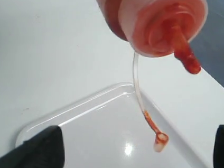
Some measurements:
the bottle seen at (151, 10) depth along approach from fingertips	3.2cm
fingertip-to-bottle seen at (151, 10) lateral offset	0.7cm right
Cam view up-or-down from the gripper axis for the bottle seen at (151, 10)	up
